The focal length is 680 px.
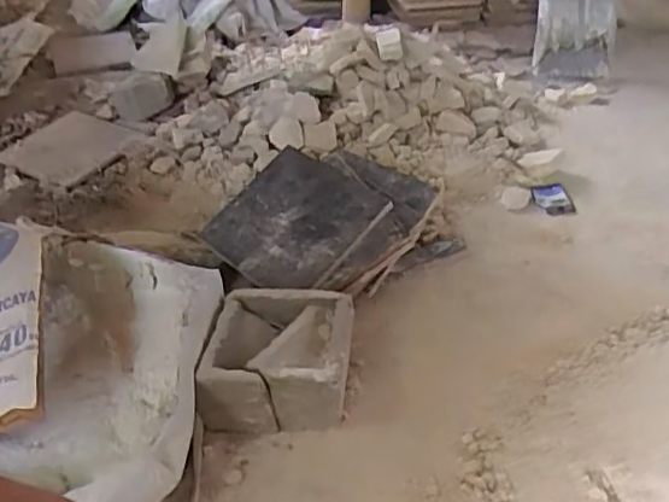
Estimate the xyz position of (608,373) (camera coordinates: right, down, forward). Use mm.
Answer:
(399, 178, 995)

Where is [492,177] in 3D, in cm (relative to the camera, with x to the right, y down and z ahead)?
(34.1, -15.8, 147.3)

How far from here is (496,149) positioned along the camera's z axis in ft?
5.088

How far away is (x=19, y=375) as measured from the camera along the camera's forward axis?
0.774 metres

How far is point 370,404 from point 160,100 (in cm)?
89.2

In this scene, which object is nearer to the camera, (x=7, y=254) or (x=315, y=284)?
(x=7, y=254)

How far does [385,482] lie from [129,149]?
915 millimetres

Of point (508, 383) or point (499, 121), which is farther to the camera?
point (499, 121)

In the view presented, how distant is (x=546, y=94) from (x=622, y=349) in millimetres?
1014

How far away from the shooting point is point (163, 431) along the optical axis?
0.825m

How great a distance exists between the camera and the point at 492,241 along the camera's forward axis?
128.8 centimetres

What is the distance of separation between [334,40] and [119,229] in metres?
0.793

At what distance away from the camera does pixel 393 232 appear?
1117 mm

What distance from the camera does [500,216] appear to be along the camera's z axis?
4.532 feet

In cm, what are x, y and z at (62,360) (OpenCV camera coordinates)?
(-38.4, 15.4, 96.2)

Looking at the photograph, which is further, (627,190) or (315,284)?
(627,190)

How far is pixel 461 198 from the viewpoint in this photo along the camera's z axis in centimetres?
143.0

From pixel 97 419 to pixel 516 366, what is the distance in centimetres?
59.7

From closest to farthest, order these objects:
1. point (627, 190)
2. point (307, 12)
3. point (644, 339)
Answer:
point (644, 339)
point (627, 190)
point (307, 12)

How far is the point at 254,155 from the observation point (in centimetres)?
144.6

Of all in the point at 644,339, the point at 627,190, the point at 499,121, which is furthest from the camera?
the point at 499,121

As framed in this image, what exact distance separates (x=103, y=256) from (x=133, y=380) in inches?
8.87

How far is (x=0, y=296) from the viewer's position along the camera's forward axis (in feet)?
2.828
